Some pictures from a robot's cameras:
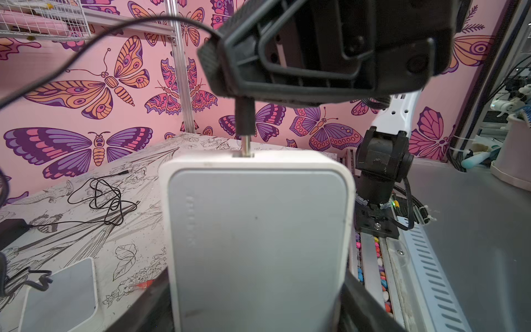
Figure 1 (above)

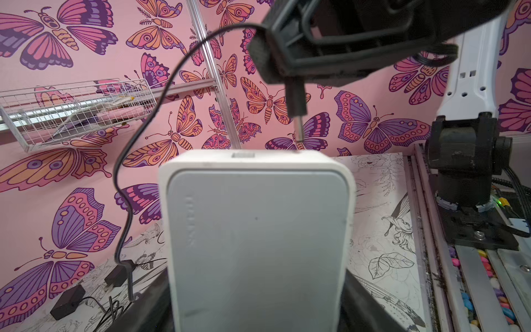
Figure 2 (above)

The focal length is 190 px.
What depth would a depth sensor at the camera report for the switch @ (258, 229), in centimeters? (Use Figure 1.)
~6.7 cm
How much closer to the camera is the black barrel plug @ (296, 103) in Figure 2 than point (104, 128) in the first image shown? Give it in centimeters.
54.0 cm
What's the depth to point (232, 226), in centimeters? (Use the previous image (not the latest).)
~6.7 cm
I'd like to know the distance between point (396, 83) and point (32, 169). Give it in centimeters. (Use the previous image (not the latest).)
~74.6 cm
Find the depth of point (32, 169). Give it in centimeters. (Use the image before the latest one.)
~47.7 cm
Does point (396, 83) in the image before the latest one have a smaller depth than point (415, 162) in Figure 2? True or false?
True
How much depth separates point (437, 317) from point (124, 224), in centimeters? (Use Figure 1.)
~14.6 cm
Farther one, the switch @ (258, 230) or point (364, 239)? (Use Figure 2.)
Point (364, 239)
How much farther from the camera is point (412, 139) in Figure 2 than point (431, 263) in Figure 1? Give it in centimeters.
29.5 cm
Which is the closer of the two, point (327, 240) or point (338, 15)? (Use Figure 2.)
Point (327, 240)
